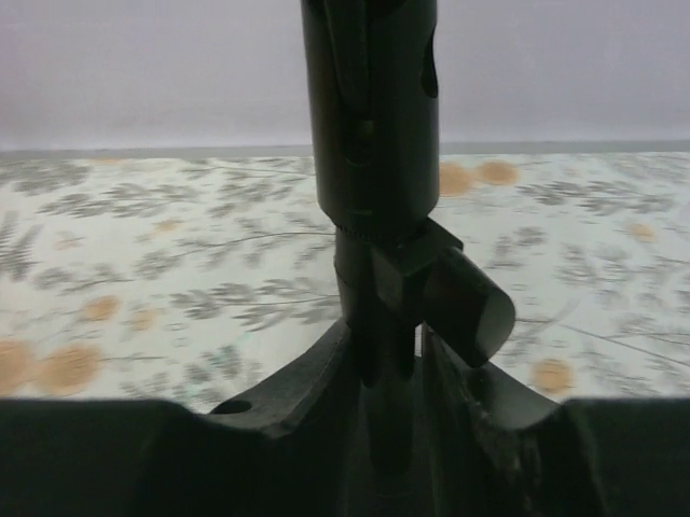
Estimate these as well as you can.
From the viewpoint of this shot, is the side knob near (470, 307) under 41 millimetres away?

Nope

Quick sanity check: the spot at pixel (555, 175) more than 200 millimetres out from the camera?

Yep

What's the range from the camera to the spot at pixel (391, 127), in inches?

3.2 inches

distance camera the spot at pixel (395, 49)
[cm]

7.5 centimetres

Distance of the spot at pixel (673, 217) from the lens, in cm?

29.4 centimetres

